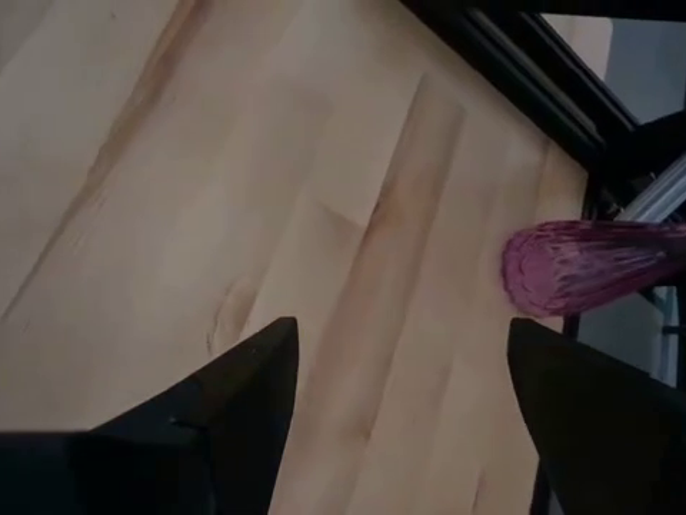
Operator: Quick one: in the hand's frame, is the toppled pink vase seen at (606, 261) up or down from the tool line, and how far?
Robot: down: 4.3 cm
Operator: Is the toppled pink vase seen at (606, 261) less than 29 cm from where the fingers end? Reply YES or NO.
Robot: YES
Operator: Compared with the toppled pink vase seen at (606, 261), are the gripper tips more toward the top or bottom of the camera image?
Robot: bottom
